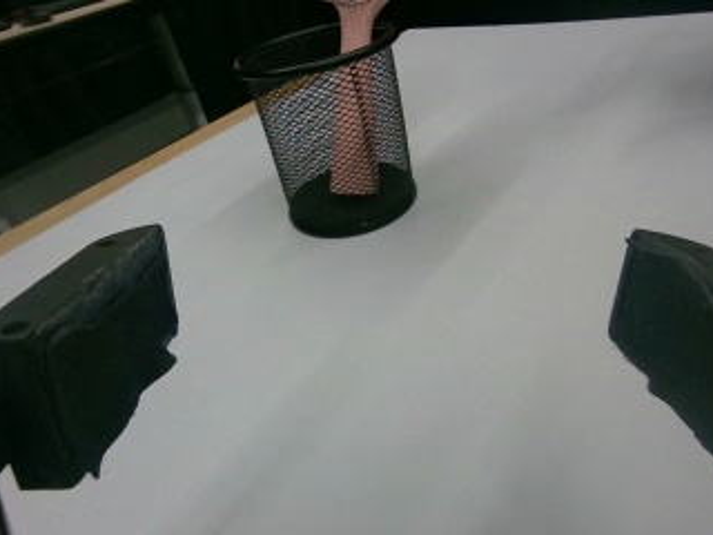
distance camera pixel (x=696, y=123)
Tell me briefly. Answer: 0.306 m or so.
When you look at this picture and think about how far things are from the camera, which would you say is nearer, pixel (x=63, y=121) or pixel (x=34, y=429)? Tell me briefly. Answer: Going with pixel (x=34, y=429).
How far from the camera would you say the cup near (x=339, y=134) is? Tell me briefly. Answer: About 0.254 m from the camera.
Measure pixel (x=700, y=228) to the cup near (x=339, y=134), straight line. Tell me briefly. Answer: roughly 0.183 m
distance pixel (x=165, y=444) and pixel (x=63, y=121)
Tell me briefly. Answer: Close to 1.750 m.
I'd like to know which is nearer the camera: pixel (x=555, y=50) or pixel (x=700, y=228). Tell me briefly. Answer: Pixel (x=700, y=228), I think.
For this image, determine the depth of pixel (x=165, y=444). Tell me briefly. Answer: About 0.194 m.
